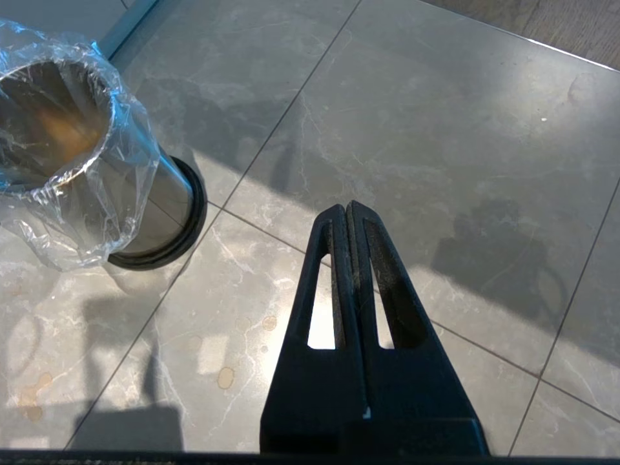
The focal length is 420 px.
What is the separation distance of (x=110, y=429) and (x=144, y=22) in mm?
821

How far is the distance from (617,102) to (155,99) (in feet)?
2.928

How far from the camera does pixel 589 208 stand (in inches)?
27.63

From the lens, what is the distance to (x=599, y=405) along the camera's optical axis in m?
0.609

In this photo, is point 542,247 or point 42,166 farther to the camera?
point 542,247

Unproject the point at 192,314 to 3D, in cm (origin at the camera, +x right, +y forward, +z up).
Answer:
(-20.2, 71.2, -14.1)

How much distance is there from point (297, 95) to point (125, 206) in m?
0.429

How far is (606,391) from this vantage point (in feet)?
2.016

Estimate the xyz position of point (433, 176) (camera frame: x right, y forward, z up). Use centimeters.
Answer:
(22.3, 74.7, 10.0)

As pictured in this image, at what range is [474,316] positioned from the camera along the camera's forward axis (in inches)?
26.16

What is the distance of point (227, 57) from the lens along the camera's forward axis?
2.853ft

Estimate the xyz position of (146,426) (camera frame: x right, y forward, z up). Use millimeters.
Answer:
(-263, 662, -312)

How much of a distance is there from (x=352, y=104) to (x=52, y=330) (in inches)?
27.02

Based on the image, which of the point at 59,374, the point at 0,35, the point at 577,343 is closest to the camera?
the point at 0,35

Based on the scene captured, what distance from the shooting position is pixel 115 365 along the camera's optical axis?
69.7cm

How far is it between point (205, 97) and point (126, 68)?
0.193 m

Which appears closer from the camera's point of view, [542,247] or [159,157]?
[159,157]

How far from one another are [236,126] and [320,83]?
187 millimetres

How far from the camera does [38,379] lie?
2.305 ft

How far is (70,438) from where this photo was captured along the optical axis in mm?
667

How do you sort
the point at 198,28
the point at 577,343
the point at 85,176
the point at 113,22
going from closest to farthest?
1. the point at 85,176
2. the point at 577,343
3. the point at 113,22
4. the point at 198,28

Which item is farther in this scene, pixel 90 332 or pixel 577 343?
pixel 90 332

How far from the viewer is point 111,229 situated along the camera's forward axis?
1.770ft
